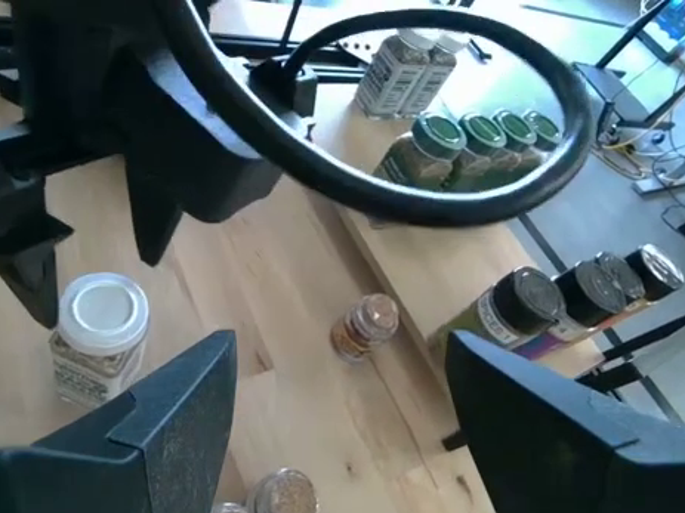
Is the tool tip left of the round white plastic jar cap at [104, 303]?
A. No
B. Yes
A
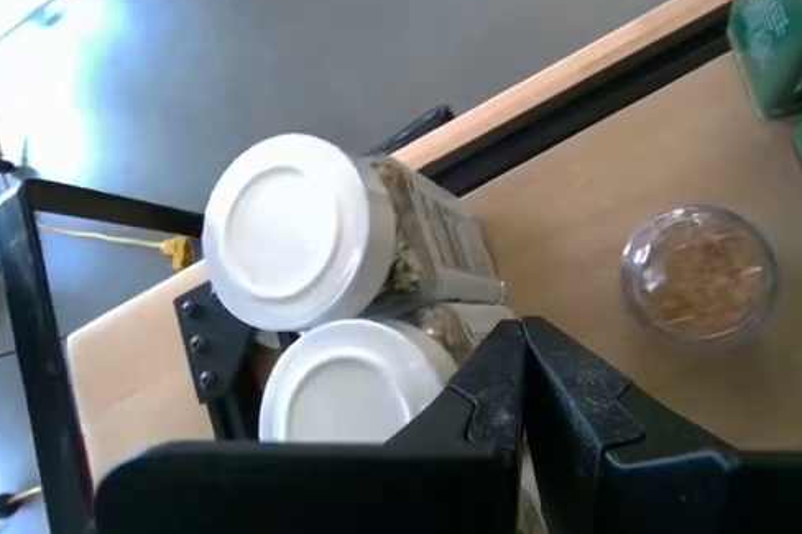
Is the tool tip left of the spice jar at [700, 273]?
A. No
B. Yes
B
